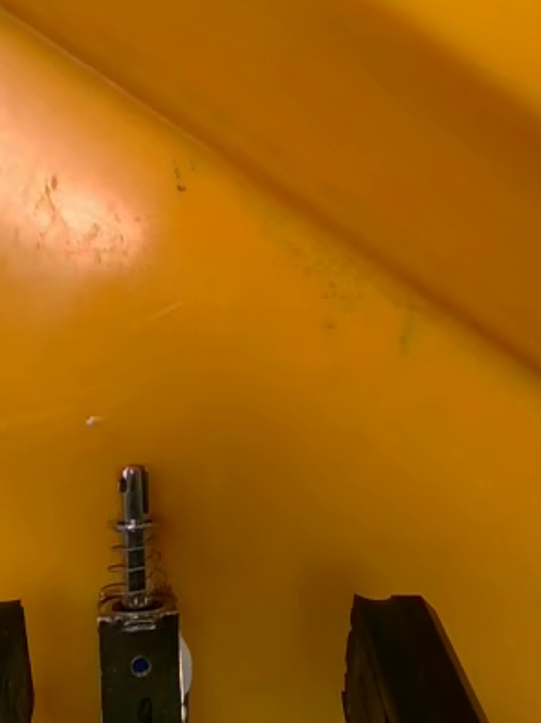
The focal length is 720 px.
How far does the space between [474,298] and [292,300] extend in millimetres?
33

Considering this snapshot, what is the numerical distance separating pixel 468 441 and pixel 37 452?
8.3cm

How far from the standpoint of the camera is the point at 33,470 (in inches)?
5.13

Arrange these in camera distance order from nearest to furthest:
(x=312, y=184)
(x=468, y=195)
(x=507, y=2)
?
(x=507, y=2), (x=468, y=195), (x=312, y=184)

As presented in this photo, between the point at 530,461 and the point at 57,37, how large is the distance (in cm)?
12.4

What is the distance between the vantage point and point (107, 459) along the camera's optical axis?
133mm

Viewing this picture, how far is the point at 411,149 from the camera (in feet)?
0.321

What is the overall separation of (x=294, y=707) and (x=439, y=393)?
6.5 cm

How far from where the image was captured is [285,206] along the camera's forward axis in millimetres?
139

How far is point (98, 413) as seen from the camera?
0.133 m

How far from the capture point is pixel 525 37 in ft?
0.246

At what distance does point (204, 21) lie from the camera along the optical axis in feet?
0.311

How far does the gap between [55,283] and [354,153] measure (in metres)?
0.060

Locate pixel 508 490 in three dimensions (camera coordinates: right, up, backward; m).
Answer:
(0.046, -0.025, -0.150)

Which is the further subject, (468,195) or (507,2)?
(468,195)

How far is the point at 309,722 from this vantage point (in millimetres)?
142

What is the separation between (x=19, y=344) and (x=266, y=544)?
5.9cm

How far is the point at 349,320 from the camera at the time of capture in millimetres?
143

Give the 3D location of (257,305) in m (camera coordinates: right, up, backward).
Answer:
(-0.003, 0.011, -0.139)

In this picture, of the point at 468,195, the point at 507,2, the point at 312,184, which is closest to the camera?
the point at 507,2

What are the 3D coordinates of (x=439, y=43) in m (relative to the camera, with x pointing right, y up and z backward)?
(0.018, 0.034, -0.075)

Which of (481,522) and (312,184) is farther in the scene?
(481,522)

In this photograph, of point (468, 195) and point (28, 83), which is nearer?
point (468, 195)
